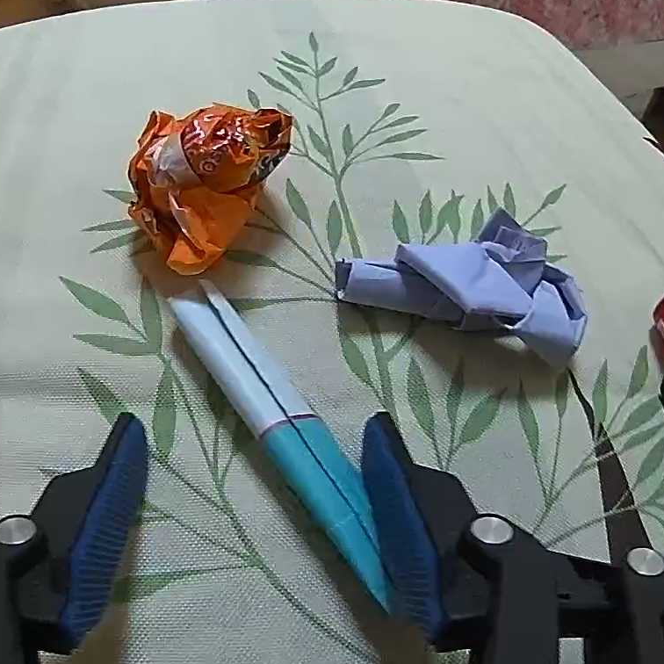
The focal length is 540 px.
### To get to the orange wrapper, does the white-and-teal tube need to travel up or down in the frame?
up

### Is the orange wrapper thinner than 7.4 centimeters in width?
yes

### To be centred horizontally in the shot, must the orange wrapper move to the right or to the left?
right

